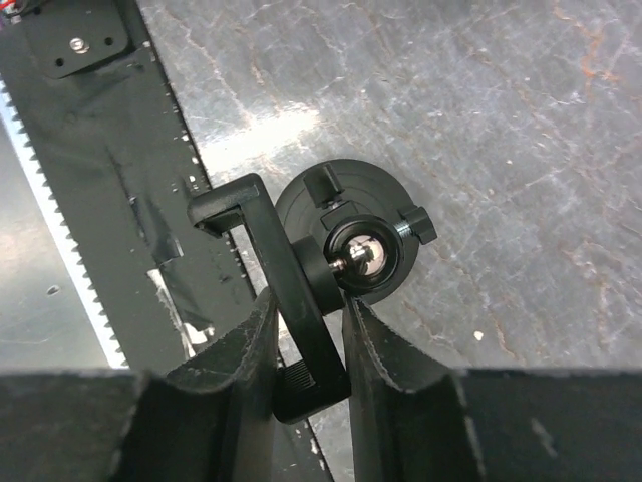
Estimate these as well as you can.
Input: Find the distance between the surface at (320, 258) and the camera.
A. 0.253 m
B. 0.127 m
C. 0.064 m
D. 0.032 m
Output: B
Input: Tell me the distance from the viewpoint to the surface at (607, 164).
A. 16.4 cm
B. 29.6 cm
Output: B
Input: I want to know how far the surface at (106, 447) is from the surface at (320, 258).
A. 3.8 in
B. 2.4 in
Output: A
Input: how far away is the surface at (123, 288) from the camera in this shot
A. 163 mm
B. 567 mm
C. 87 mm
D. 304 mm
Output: D
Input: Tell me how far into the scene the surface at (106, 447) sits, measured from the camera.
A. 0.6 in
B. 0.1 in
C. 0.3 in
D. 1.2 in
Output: D
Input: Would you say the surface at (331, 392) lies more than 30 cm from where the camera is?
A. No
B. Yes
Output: A
